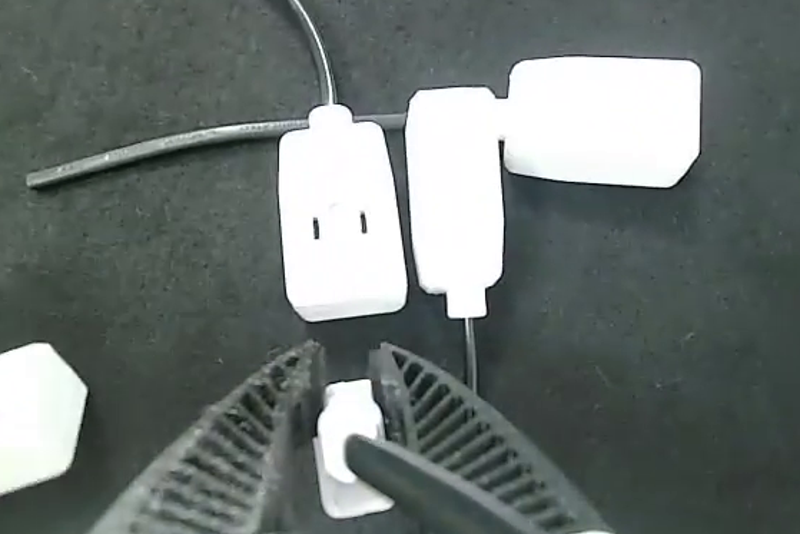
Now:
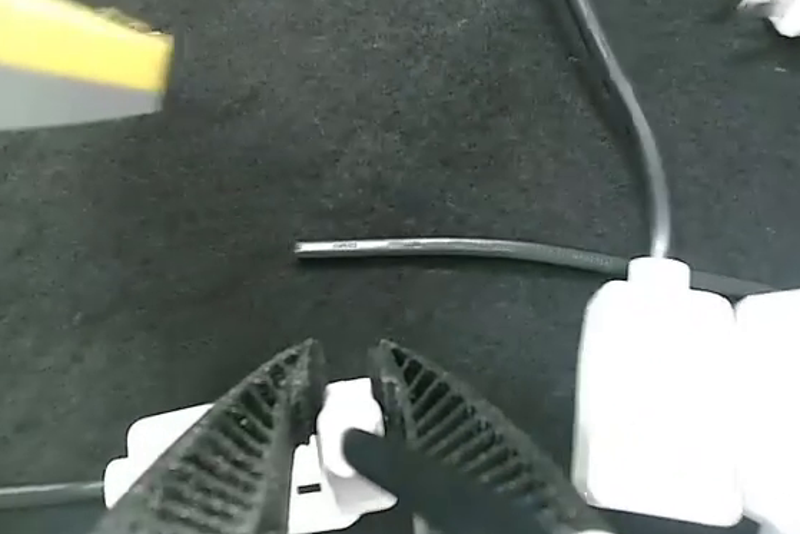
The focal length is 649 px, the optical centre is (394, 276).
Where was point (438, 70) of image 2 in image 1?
[129, 4]
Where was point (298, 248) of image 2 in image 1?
[31, 179]
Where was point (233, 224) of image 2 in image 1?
out of view
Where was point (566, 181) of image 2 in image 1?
[255, 70]
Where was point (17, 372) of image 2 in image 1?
out of view
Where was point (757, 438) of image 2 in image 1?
[412, 223]
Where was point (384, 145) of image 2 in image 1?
[92, 76]
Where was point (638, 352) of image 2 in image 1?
[306, 180]
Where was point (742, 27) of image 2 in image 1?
out of view
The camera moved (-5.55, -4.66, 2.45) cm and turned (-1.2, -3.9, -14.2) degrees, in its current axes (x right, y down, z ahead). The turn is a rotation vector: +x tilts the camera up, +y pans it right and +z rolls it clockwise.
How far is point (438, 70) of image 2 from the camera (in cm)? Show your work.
In image 1: (129, 4)
Lens distortion: small
Without the rotation = (129, 4) rotated by (1.2, 3.9, 14.2) degrees = (251, -57)
Disparity in x = 251 − 438 = -187 px
Pixels from centre = 251 − 394 = -143 px
Depth = (focal length × move right − pixels from centre × move ahead) ÷ disparity = (649 × (-5.55) − (-143) × 2.45) ÷ (-187) = (-3601.95 − (-350.35)) ÷ (-187) = -3251.6 ÷ (-187) = 17.4 cm
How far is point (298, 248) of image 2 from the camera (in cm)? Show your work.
In image 1: (31, 179)
Lens distortion: small
Without the rotation = (31, 179) rotated by (1.2, 3.9, 14.2) degrees = (120, 90)
Disparity in x = 120 − 298 = -178 px
Pixels from centre = 120 − 394 = -274 px
Depth = (focal length × move right − pixels from centre × move ahead) ÷ disparity = (649 × (-5.55) − (-274) × 2.45) ÷ (-178) = (-3601.95 − (-671.3)) ÷ (-178) = -2930.65 ÷ (-178) = 16.5 cm
